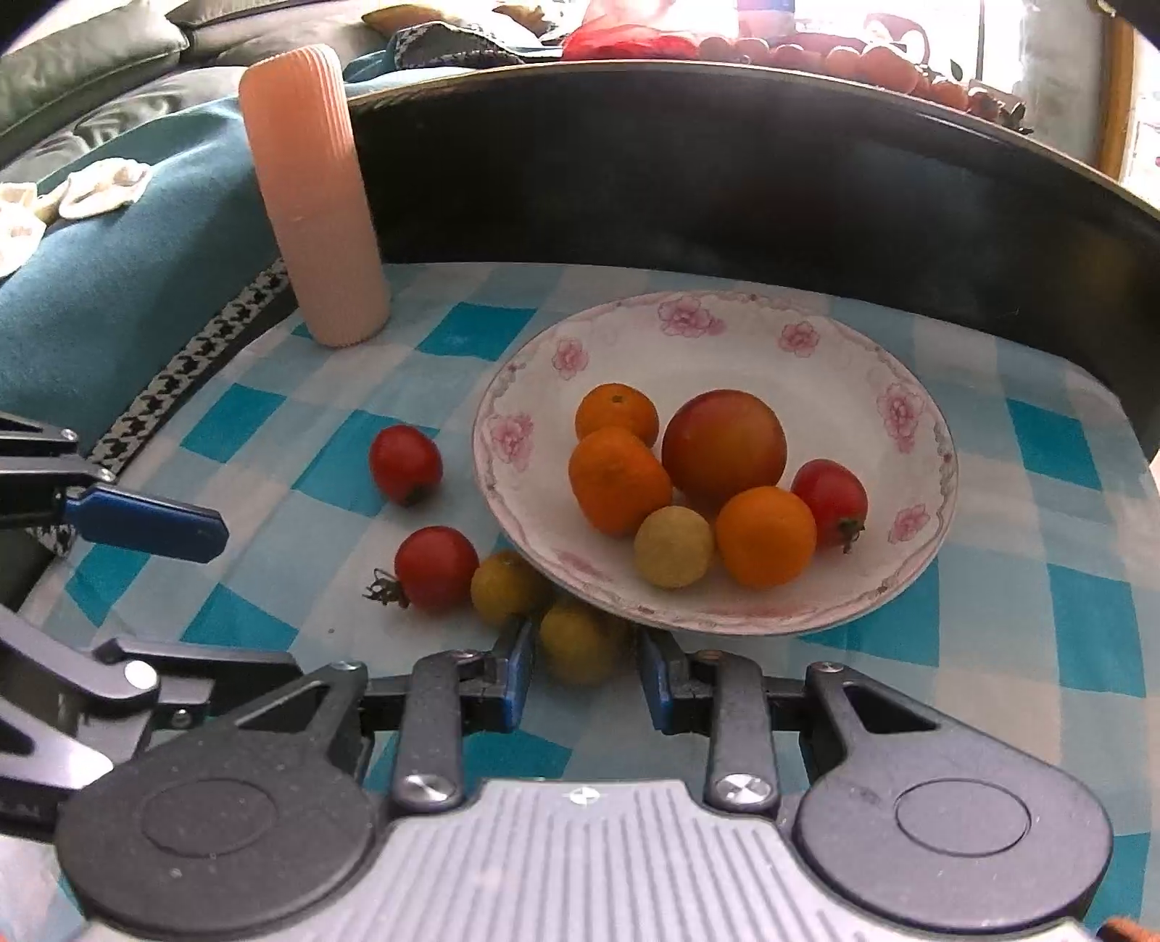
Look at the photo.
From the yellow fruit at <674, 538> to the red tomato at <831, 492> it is 6 cm.
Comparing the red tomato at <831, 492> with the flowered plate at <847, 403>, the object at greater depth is the flowered plate.
